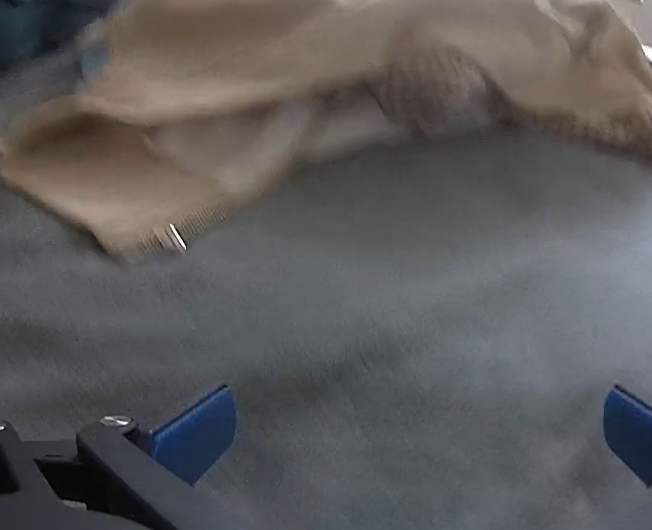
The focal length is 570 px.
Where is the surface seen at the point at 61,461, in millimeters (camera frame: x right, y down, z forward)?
(-49, 35, 91)

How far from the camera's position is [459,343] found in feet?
0.760

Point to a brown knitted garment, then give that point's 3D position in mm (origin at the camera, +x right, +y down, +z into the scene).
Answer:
[437, 91], at (82, -132, 412)

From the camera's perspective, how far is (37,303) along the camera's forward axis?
237mm

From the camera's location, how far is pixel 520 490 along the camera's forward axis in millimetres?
169

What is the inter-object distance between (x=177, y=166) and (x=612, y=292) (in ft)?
0.869

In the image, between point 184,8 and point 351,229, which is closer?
point 351,229

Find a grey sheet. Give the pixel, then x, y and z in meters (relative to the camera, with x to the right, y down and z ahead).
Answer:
(415, 283), at (0.042, 0.009, 0.269)

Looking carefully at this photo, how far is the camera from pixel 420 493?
0.168m

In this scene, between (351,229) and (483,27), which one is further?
(483,27)

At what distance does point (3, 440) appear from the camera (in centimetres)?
8.8

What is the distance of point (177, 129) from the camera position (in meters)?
0.361

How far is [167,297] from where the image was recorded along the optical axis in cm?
24.8

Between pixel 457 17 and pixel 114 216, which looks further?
pixel 457 17

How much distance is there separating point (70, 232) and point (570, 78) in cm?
47.8

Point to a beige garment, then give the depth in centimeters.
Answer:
(293, 37), 40.4 centimeters

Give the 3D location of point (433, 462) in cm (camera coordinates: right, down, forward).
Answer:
(3.4, 6.6, 17.9)

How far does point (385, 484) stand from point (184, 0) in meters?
0.443

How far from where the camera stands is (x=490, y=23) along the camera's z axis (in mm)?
431

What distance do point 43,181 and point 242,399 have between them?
21.4 centimetres
